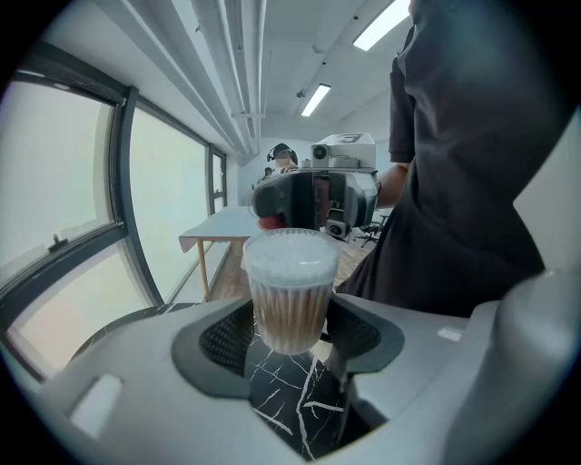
- At what distance from the camera does the cotton swab container near (289, 295) appear? Measure in m.
- approx. 0.077 meters
- If I'm looking through this camera, how far away is the point at (327, 111)? Measure in m.
- approx. 3.099 meters
- The point at (218, 159): less than 1 meter from camera? (Y/N)
- N
- I want to know how far the point at (325, 171) is from the camera. Measure in m.
- approx. 0.170 meters
- how far away is the point at (180, 194) from the camera in this shot
Measure in m.
- approx. 1.270 meters
- Next, the distance between the cotton swab container near (289, 295) and the point at (218, 159). Measure in m.
- approx. 3.146 meters
